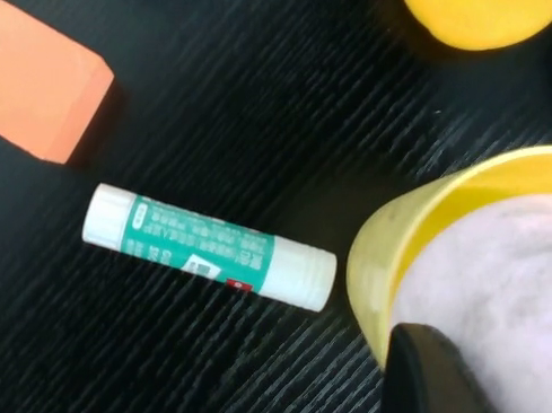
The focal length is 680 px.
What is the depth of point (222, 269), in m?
0.229
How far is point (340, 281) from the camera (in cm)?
24.4
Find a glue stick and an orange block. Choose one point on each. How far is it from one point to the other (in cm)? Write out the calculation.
Glue stick: pixel (208, 247), depth ~ 22.8 cm
Orange block: pixel (24, 79), depth ~ 21.6 cm
Difference in the image plane ~ 7.9 cm
Depth difference = 22.8 - 21.6 = 1.2 cm
Distance = sqrt(difference in the image plane**2 + depth difference**2) = sqrt(7.9**2 + 1.2**2) = 8.0 cm
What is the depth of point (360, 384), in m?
0.246
